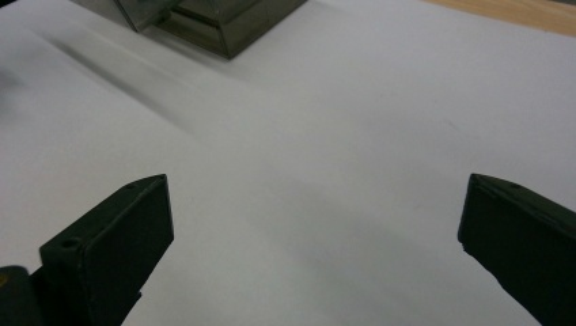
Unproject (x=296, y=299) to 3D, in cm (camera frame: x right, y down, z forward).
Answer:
(0.5, 7.5, 16.1)

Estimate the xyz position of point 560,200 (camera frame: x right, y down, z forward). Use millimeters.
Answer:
(166, 23, 179)

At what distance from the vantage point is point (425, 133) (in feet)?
0.71

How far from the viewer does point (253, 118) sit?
24.3cm

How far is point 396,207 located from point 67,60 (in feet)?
1.21

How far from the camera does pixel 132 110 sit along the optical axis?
10.40 inches

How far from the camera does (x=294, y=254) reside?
175mm

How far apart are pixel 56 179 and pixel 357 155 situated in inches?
9.10

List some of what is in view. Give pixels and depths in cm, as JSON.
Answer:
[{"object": "box", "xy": [223, 21], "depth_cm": 25.7}]

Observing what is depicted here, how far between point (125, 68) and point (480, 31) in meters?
0.35

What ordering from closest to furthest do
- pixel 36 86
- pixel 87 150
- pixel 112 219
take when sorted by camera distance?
pixel 112 219 → pixel 87 150 → pixel 36 86

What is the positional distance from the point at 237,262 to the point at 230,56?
7.77 inches

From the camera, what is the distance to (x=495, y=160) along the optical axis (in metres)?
0.20

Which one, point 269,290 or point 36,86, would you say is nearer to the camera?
point 269,290

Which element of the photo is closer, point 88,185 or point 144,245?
point 144,245

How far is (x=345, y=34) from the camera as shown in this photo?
29.6 cm

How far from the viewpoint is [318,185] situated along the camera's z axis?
201 millimetres

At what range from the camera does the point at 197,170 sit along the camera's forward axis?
0.22m
